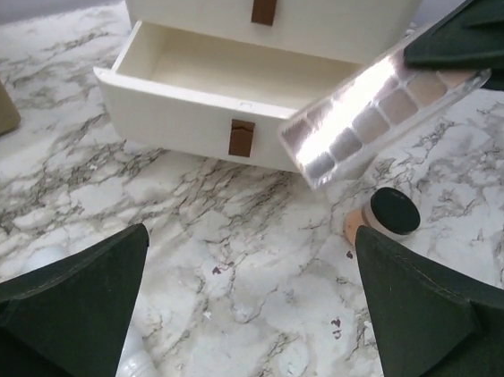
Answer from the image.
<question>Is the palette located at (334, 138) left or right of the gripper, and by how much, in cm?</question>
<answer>5 cm right, more or less.</answer>
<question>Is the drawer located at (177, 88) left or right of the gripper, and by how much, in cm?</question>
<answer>7 cm left, more or less.</answer>
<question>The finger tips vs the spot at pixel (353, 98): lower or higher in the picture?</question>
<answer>The finger tips are lower in the picture.</answer>
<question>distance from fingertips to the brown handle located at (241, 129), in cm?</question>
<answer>Close to 18 cm.</answer>
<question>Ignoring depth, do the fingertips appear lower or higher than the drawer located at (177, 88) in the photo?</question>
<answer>In the photo, the fingertips appear lower than the drawer located at (177, 88).</answer>
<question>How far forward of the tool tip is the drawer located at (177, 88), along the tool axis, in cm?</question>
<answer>18 cm.</answer>
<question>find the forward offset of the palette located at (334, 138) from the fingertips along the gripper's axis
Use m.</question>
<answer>The palette located at (334, 138) is 0.09 m ahead.</answer>
